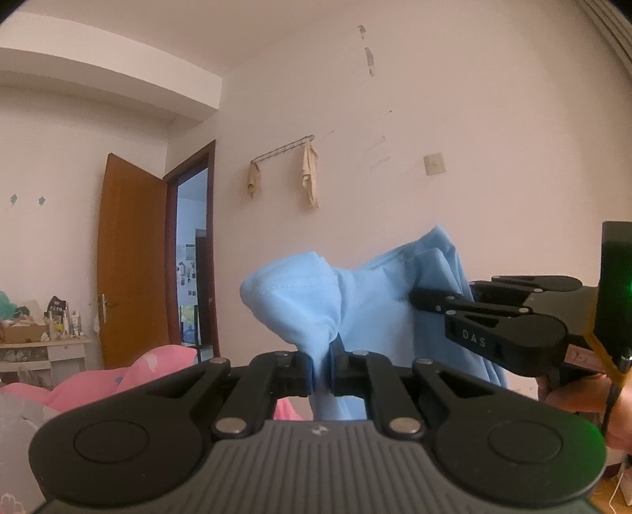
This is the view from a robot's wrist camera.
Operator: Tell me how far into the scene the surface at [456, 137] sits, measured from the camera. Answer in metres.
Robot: I'd say 1.005 metres.
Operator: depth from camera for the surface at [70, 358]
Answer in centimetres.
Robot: Its depth is about 135.7 centimetres.
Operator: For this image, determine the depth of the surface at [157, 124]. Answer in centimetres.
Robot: About 225.9 centimetres from the camera.
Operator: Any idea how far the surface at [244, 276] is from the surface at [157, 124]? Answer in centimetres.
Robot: About 189.5 centimetres.
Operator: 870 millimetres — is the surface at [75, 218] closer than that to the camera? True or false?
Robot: False.
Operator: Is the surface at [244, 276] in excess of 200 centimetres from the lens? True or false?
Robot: False.
